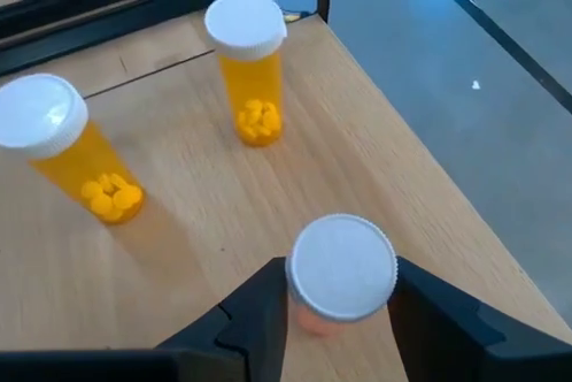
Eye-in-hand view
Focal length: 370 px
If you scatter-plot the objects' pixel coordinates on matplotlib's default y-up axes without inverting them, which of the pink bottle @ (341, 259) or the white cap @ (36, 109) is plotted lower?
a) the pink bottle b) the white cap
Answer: b
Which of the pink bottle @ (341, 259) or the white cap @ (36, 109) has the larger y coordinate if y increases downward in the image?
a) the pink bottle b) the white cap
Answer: a
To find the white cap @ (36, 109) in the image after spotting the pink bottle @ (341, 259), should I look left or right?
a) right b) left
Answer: b
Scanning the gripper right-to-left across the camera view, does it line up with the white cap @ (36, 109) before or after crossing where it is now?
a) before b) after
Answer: b
